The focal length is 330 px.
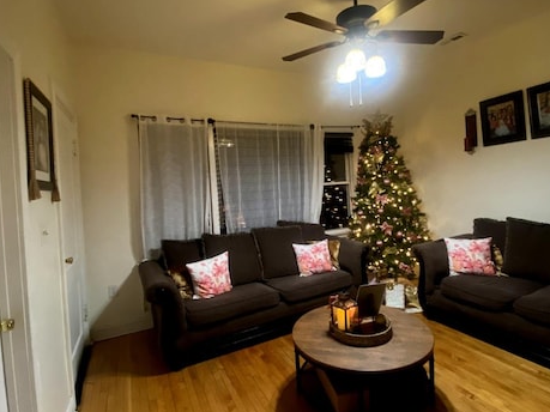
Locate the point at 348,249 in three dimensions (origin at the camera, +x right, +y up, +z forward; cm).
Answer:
(77, -45, 343)

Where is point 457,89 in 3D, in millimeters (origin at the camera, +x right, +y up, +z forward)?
(2084, 1341, 3581)

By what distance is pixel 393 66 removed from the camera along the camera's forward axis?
4.03 meters

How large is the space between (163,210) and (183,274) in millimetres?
718

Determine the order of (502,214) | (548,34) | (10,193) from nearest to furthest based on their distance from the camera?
(10,193)
(548,34)
(502,214)

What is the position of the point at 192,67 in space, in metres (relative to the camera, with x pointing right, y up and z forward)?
(-0.87, 1.48, 3.47)

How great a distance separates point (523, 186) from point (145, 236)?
372 centimetres

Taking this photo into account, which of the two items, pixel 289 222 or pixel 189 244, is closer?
pixel 189 244

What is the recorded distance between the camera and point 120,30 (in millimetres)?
2814

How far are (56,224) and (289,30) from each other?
2.35 metres

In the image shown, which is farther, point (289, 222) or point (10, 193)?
point (289, 222)

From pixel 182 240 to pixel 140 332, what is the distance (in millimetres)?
979

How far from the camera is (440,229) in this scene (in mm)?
3984

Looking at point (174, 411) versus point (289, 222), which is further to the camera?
point (289, 222)

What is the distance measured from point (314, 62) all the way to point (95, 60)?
222cm

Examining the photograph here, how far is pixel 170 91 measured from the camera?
3399mm

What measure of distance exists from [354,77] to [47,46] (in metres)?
2.03

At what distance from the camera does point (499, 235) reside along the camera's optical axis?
9.99 feet

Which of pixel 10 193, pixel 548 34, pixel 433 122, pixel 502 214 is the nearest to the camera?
pixel 10 193

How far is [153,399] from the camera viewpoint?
7.51 feet

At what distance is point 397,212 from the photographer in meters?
3.93

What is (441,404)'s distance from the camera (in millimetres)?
1998

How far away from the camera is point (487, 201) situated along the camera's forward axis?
343 cm
